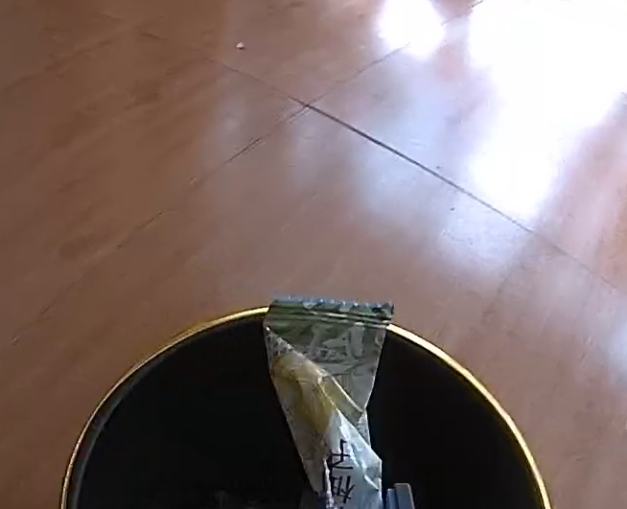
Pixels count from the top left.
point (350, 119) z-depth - 960 millimeters
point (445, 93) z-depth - 1104 millimeters
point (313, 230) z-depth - 764 millimeters
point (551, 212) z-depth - 922 millimeters
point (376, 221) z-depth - 800 millimeters
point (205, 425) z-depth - 357 millimeters
